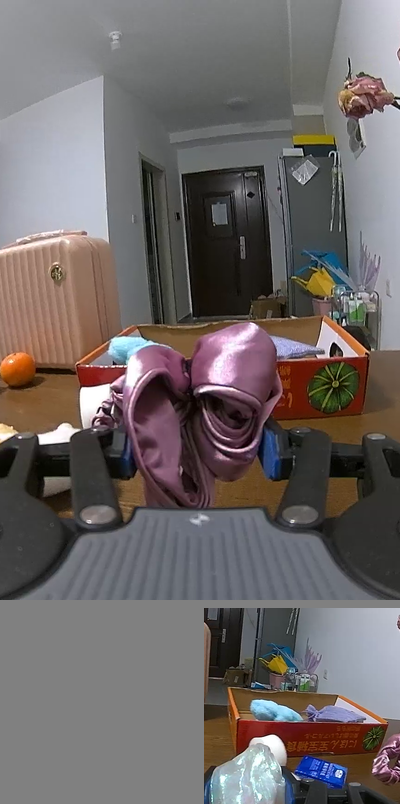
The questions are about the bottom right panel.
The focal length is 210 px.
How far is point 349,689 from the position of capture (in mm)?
1561

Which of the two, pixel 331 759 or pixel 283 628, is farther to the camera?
pixel 283 628

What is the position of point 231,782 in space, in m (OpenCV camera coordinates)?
(-0.038, 0.043, 0.110)

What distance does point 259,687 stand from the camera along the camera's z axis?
9.463ft

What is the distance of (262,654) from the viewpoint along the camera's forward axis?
2.906 m

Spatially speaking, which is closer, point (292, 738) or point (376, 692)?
point (292, 738)

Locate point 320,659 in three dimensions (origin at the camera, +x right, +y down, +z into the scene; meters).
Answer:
(0.199, -0.457, 2.102)

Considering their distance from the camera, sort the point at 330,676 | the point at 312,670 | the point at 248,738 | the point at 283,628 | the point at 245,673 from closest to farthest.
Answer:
the point at 248,738 → the point at 330,676 → the point at 312,670 → the point at 283,628 → the point at 245,673

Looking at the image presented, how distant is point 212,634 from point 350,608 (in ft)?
11.760

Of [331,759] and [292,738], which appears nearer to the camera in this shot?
[292,738]

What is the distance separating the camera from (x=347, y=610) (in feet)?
5.186

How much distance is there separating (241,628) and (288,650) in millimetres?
2317

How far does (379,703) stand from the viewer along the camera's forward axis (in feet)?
4.016

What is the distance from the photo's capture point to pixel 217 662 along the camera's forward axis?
4.403 meters

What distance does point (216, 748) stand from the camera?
352 millimetres

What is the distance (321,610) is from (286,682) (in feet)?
2.867

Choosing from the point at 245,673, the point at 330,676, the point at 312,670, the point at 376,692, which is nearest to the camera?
the point at 376,692

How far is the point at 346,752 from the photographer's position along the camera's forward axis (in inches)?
16.64

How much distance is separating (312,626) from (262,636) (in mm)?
821

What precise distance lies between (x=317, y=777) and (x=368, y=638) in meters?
1.263

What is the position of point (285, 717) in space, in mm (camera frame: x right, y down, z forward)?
(-27, 19, 350)

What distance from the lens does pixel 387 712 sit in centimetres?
113.9

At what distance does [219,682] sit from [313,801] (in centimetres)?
440.5
